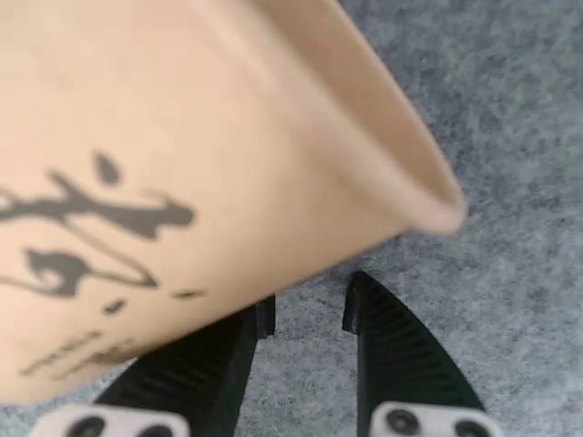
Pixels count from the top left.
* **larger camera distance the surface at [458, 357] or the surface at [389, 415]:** the surface at [458, 357]
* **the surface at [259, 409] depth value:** 145 millimetres
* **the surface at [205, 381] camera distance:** 85 millimetres
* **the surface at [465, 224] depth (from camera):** 118 millimetres
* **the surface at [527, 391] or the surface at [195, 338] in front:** the surface at [195, 338]
